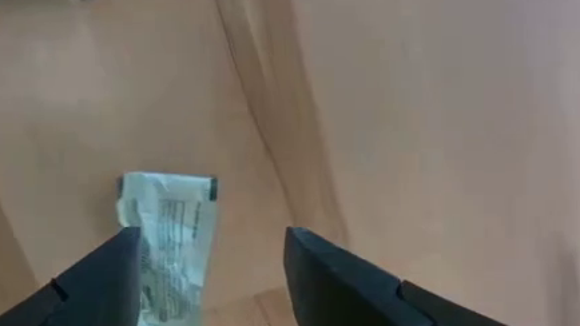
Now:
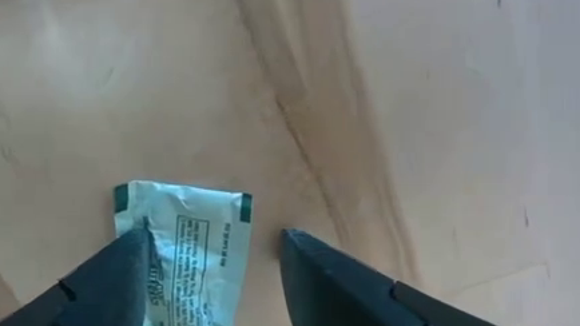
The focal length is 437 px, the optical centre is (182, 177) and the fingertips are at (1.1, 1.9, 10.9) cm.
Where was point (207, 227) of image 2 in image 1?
[183, 207]
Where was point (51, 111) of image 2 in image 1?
[77, 103]
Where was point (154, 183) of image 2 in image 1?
[143, 173]
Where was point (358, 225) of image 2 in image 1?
[309, 209]
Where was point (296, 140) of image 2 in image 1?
[261, 137]
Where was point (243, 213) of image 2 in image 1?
[211, 193]
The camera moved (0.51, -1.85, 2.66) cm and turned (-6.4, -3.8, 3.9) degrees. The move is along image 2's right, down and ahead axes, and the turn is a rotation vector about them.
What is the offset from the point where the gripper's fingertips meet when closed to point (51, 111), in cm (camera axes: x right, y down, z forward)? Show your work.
Same point in image 1: (77, 103)
Lens distortion: small
With the camera's turn undone = (77, 103) rotated by (6.4, 3.8, -3.9) degrees = (99, 60)
Shift in y = 60 - 111 = -51 px
Pixels from centre = 60 - 177 = -117 px
Depth = (focal length * move down - pixels from centre * move ahead) / shift = (437 * (-1.85) - (-117) * 2.66) / (-51) = (-808.45 - (-311.22)) / (-51) = -497.23 / (-51) = 9.7 cm
Right of the camera = (x - centre x) * depth / focal length = (51 - 182) * 9.7 / 437 = -2.9 cm
Down from the camera = (y - centre y) * depth / focal length = (111 - 177) * 9.7 / 437 = -1.5 cm
From the fingertips = (right, down, depth) - fingertips = (-2.9, -1.5, 9.7) - (1.1, 1.9, 10.9) = (-4.0, -3.4, -1.2) cm
Between the fingers? no
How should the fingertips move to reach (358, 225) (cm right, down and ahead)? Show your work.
Same point in image 1: (309, 209)
Lens distortion: small
With the camera's turn undone = (309, 209) rotated by (6.4, 3.8, -3.9) degrees = (341, 150)
Shift in y = 150 - 225 = -75 px
Pixels from centre = 150 - 177 = -27 px
Depth = (focal length * move down - pixels from centre * move ahead) / shift = (437 * (-1.85) - (-27) * 2.66) / (-75) = (-808.45 - (-71.82)) / (-75) = -736.63 / (-75) = 9.8 cm
Right of the camera = (x - centre x) * depth / focal length = (358 - 182) * 9.8 / 437 = 3.9 cm
Down from the camera = (y - centre y) * depth / focal length = (225 - 177) * 9.8 / 437 = 1.1 cm
From the fingertips = (right, down, depth) - fingertips = (3.9, 1.1, 9.8) - (1.1, 1.9, 10.9) = (2.8, -0.8, -1.1) cm
Between the fingers? maybe
